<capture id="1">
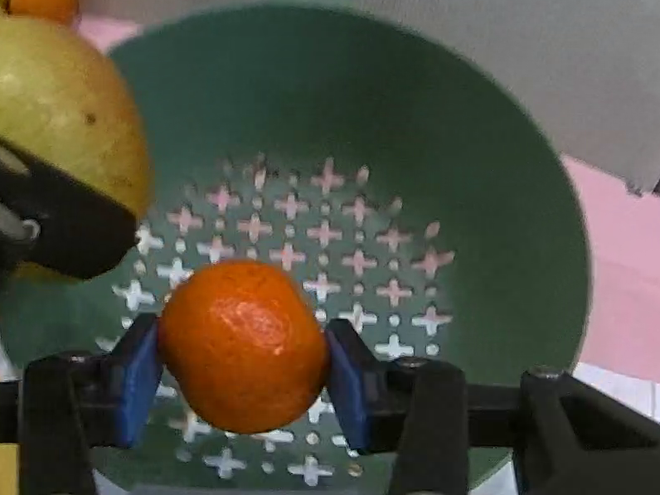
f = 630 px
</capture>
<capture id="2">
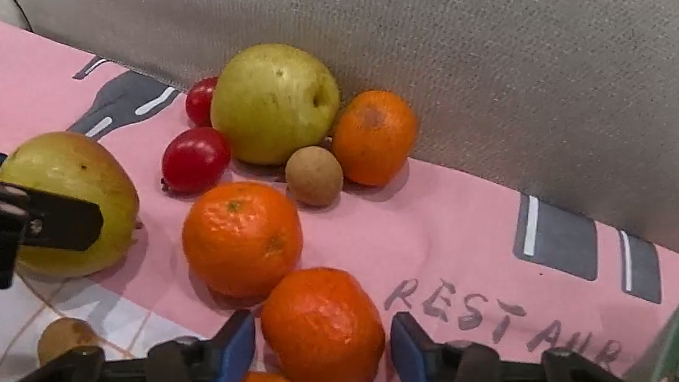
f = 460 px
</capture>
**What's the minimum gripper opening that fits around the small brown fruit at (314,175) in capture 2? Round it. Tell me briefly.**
Width-wise, the small brown fruit at (314,175) in capture 2 comes in at 0.03 m.

